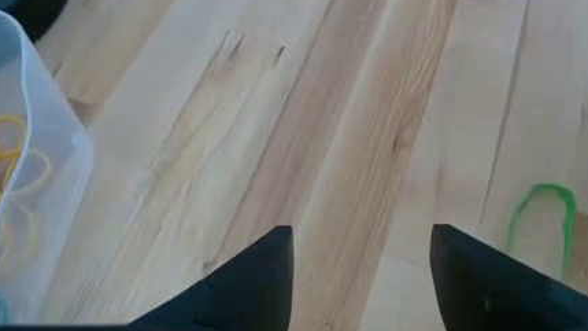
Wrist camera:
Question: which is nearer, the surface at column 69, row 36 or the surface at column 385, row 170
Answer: The surface at column 385, row 170.

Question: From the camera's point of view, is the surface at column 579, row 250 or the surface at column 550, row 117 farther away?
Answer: The surface at column 550, row 117.

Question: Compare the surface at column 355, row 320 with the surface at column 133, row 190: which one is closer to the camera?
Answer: The surface at column 355, row 320.

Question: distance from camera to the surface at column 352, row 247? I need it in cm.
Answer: 22.0 cm.

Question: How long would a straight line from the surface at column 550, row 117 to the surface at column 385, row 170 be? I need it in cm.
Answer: 10.4 cm.

